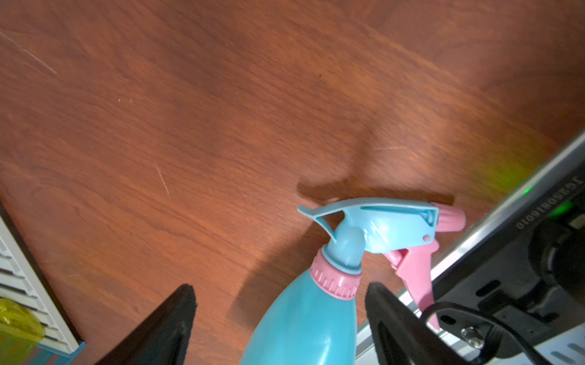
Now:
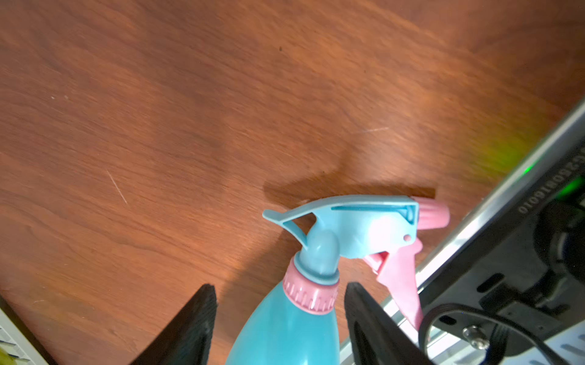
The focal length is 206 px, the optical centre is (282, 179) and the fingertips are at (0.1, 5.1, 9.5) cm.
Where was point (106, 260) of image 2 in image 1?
[142, 243]
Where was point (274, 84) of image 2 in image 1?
[311, 103]
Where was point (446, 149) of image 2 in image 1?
[455, 168]
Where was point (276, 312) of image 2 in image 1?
[300, 298]
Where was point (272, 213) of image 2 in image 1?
[305, 208]
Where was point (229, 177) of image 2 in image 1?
[263, 178]
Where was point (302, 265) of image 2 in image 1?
[330, 256]
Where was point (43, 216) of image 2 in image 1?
[92, 200]
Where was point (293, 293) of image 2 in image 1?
[321, 280]
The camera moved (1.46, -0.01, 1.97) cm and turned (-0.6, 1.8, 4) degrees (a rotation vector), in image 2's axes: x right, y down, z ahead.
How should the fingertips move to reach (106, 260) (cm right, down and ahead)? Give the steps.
In image 1: (142, 243)
Lens distortion: small
With the camera's turn undone = (142, 243) rotated by (0.6, -1.8, -4) degrees = (138, 252)
Disparity in x = 138 - 106 = 32 px
Pixels from centre = 138 - 282 = -144 px
Depth = (focal length * move right - pixels from centre * move ahead) / disparity = (206 * 1.46 - (-144) * 1.97) / 32 = (300.76 - (-283.68)) / 32 = 584.44 / 32 = 18.3 cm
Right of the camera: about -15.7 cm
Down from the camera: about 6.8 cm
Offset = (right, down, depth) - fingertips = (-15.7, 6.8, 18.3) - (0.1, 5.1, 9.5) = (-15.8, 1.7, 8.8) cm
If I closed now, would that point be between the fingertips? no
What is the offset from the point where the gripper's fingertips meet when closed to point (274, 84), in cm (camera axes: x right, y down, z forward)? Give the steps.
In image 1: (311, 103)
Lens distortion: small
With the camera's turn undone = (311, 103) rotated by (0.6, -1.8, -4) degrees = (299, 99)
Disparity in x = 299 - 274 = 25 px
Pixels from centre = 299 - 282 = 17 px
Depth = (focal length * move right - pixels from centre * move ahead) / disparity = (206 * 1.46 - 17 * 1.97) / 25 = (300.76 - 33.49) / 25 = 267.27 / 25 = 10.7 cm
Right of the camera: about -0.4 cm
Down from the camera: about -4.6 cm
Offset = (right, down, depth) - fingertips = (-0.4, -4.6, 10.7) - (0.1, 5.1, 9.5) = (-0.5, -9.7, 1.2) cm
If I closed now, would that point be between the fingertips? no
